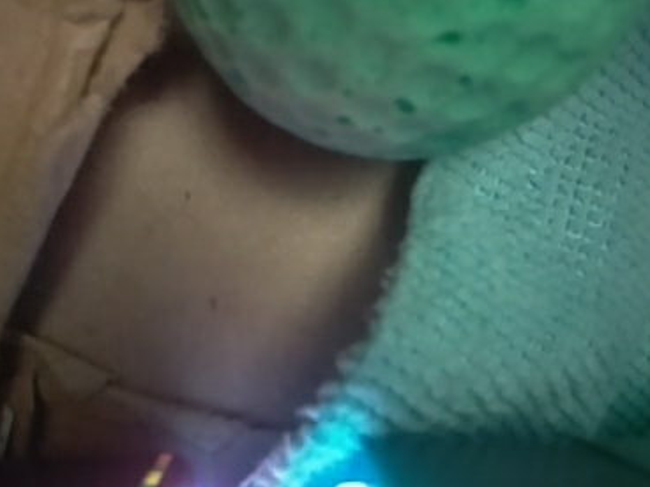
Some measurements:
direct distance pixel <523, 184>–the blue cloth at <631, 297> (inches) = 0.7
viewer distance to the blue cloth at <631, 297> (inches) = 2.7
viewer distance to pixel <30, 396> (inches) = 2.4
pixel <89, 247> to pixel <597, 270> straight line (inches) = 2.2
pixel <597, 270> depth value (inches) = 2.7
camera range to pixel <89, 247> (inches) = 2.5
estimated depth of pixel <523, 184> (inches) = 2.6
